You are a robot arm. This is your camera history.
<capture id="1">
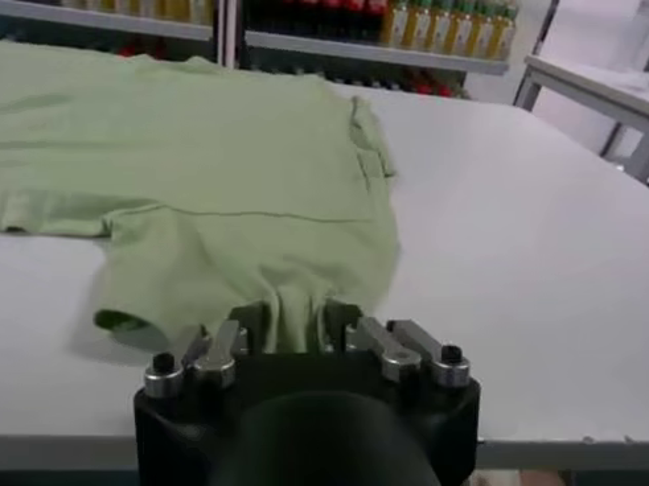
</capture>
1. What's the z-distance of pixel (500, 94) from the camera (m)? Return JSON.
{"answer_m": 1.59}
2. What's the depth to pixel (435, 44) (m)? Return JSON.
{"answer_m": 1.40}
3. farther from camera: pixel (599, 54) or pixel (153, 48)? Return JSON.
{"answer": "pixel (599, 54)"}
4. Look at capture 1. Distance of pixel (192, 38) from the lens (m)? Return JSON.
{"answer_m": 1.36}
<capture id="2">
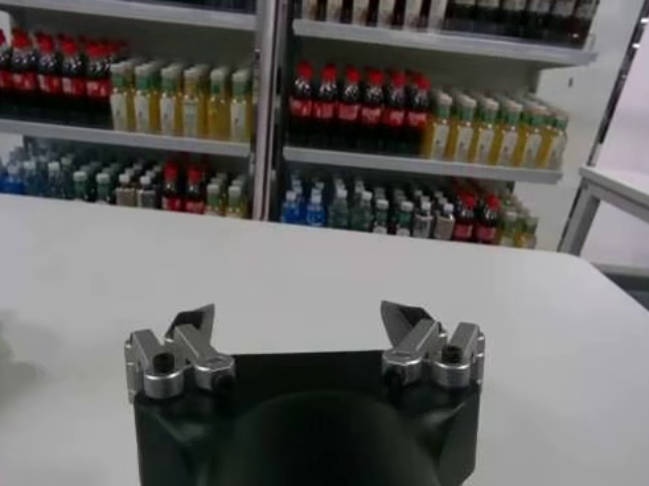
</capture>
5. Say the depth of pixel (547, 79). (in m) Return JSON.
{"answer_m": 1.55}
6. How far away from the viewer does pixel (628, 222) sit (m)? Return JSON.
{"answer_m": 2.12}
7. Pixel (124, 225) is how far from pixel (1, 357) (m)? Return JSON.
{"answer_m": 0.25}
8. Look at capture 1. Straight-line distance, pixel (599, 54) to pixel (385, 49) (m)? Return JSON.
{"answer_m": 1.44}
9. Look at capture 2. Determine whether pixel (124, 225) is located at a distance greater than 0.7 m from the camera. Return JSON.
{"answer": false}
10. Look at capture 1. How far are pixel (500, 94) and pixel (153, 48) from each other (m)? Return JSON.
{"answer_m": 1.20}
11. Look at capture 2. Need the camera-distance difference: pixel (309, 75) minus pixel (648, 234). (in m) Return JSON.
{"answer_m": -0.87}
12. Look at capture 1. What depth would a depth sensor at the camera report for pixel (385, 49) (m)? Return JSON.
{"answer_m": 1.35}
